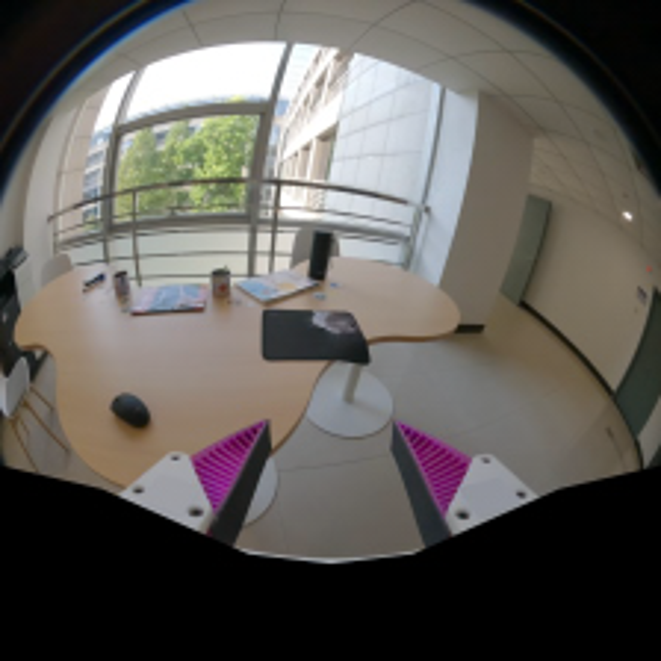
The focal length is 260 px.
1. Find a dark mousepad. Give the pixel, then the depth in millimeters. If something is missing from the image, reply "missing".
[311, 334], 740 millimeters
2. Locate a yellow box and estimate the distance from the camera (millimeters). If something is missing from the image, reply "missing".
missing
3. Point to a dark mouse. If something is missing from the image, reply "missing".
[131, 408]
